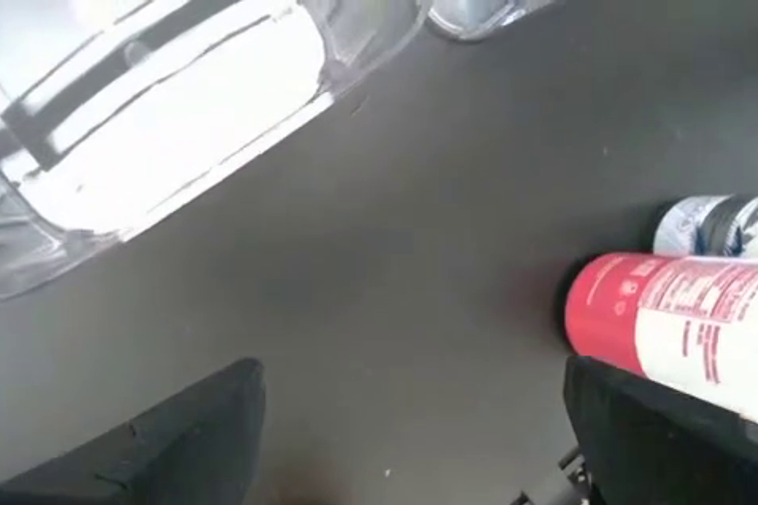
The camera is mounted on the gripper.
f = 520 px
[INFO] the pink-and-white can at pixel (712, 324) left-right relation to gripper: right
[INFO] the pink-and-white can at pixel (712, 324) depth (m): 0.198
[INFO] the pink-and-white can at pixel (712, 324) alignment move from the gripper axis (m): right: 0.124 / down: 0.025
